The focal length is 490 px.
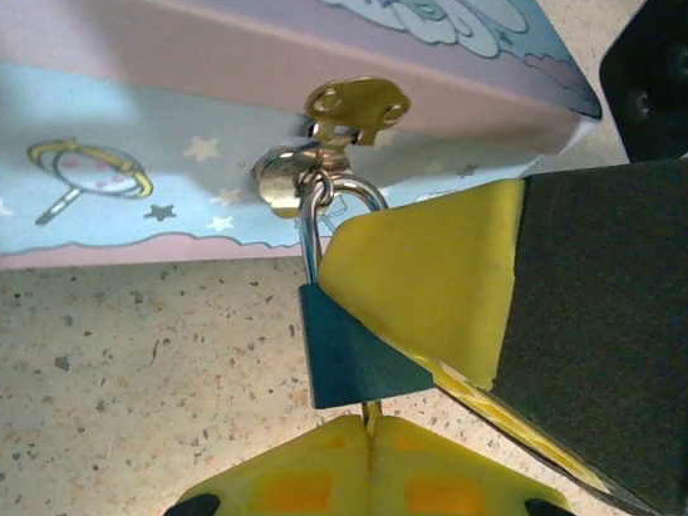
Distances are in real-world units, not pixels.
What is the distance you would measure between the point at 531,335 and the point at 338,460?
0.035 m

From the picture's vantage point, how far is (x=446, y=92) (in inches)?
3.73

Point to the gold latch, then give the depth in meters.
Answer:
(354, 109), 0.089 meters

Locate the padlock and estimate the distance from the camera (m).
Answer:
(345, 360), 0.094 m

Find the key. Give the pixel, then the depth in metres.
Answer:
(373, 413), 0.090 metres

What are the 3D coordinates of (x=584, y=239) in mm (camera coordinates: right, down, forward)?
(39, -3, 77)

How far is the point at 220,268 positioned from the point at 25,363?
2.45 inches

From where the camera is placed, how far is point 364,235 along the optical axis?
0.301 feet

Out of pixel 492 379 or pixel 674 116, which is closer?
pixel 492 379

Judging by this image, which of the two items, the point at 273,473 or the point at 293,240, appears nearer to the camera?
the point at 273,473

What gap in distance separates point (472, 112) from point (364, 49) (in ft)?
0.114

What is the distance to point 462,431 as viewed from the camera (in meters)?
0.216

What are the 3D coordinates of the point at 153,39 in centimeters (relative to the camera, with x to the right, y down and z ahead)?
(-2.5, -2.9, 6.6)

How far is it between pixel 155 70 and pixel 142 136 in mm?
15

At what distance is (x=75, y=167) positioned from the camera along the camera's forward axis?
0.277 ft

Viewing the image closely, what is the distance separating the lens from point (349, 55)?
79 mm

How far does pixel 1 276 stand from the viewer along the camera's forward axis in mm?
136

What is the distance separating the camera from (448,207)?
8.4 cm

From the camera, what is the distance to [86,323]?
5.65 inches

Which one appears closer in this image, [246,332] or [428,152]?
[428,152]

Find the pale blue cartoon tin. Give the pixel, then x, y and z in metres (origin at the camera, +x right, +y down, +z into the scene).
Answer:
[113, 166], at (-0.040, -0.016, 0.087)
